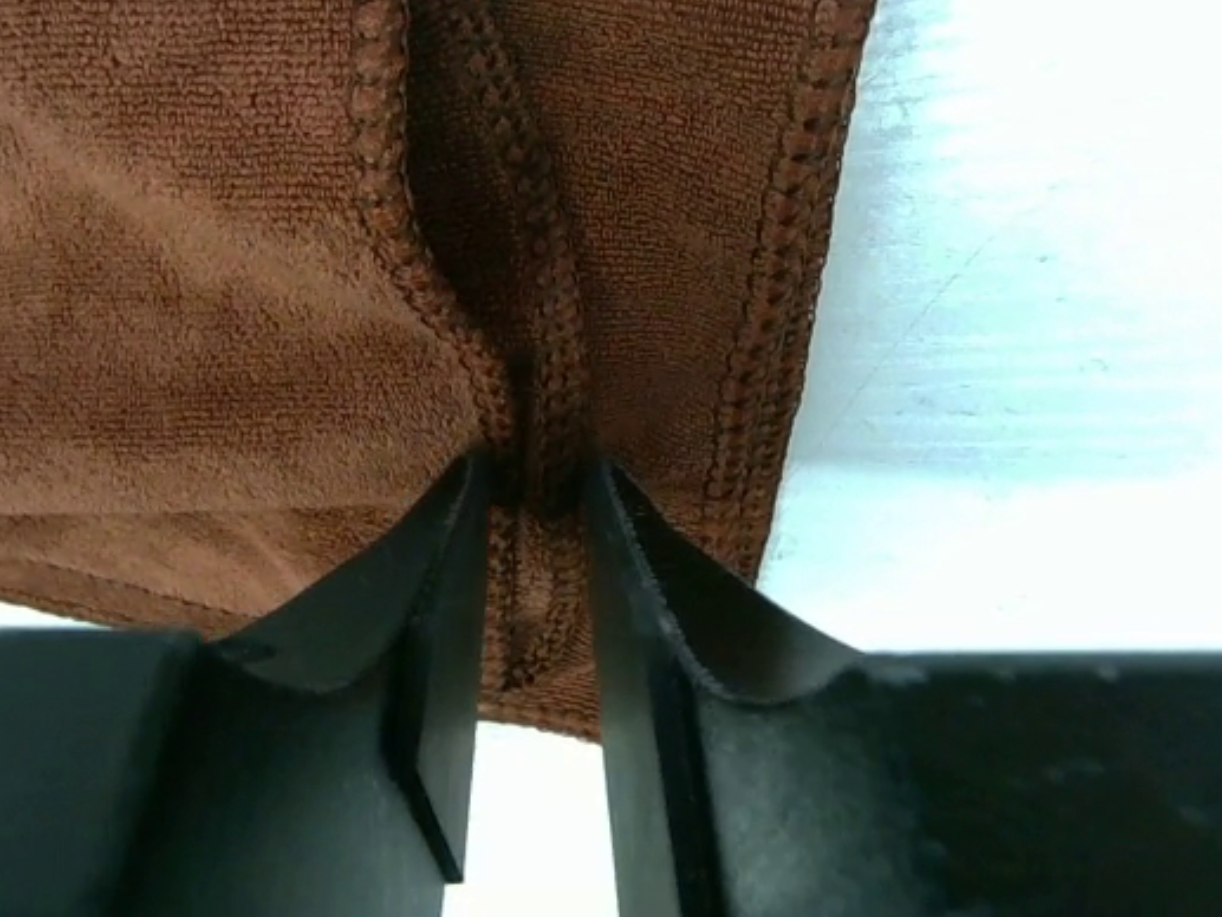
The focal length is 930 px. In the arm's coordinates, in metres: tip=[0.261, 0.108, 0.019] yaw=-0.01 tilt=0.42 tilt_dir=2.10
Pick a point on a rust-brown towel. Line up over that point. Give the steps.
Rust-brown towel: at (206, 209)
Where the gripper would land: (554, 431)
Offset right in the image ~ -0.041 m
Offset up in the image ~ 0.048 m
Image right, in the arm's axes = (cos(yaw), sin(yaw)) = (cos(-0.01), sin(-0.01)) = (1.000, -0.010)
Image up, in the arm's axes = (-sin(yaw), cos(yaw)) = (0.010, 1.000)
Move = offset right * image right + offset up * image up = -0.041 * (1.000, -0.010) + 0.048 * (0.010, 1.000) = (-0.041, 0.048) m
Target = tip + move = (0.261, 0.108) + (-0.041, 0.048) = (0.220, 0.156) m
Distance to move = sqrt((-0.041)**2 + 0.048**2) = 0.063 m
Lined up already (within 0.02 m)? 0.063 >= 0.02, so no
